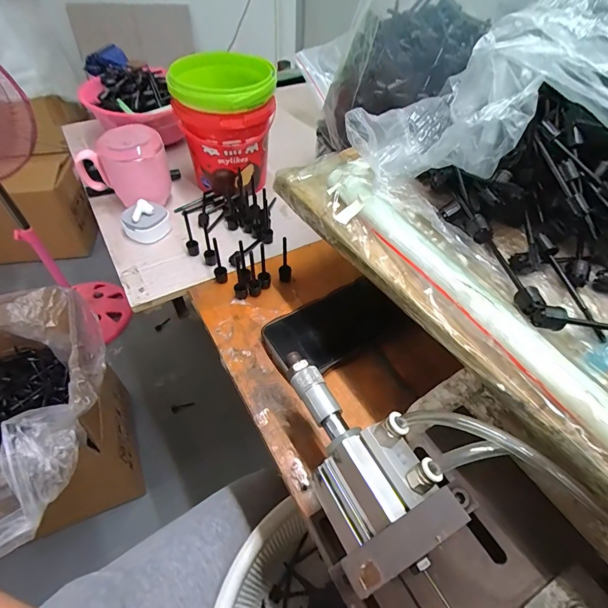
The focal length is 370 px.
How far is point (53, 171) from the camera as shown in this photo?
4.148ft

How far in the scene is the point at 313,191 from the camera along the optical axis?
0.335 m

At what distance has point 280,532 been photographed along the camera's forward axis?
45.3 centimetres

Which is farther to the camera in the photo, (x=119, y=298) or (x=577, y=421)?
(x=119, y=298)

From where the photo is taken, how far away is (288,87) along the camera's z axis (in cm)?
84.3

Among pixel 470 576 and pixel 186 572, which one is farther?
pixel 186 572

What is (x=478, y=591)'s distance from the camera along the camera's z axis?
230mm

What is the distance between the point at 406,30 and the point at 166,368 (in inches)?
39.04

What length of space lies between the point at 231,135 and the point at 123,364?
934 millimetres

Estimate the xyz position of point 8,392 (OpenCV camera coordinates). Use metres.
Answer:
(-0.616, 0.185, 0.769)

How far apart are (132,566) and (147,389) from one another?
2.375ft

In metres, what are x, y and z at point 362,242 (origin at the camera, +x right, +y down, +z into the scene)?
(0.047, -0.049, 0.295)

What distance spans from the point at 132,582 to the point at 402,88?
1.928 ft

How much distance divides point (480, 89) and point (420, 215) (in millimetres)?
91

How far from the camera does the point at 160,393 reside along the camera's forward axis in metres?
1.062

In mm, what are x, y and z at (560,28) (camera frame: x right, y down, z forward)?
(145, -156, 209)

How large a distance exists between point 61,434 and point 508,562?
0.613 meters

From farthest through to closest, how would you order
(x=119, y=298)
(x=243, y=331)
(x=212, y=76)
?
(x=119, y=298) > (x=212, y=76) > (x=243, y=331)

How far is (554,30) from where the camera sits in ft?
0.693

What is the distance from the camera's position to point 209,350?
109.3cm

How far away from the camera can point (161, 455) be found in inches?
41.11

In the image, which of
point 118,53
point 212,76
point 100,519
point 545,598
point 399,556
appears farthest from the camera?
point 100,519

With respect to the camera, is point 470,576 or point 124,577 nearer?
point 470,576
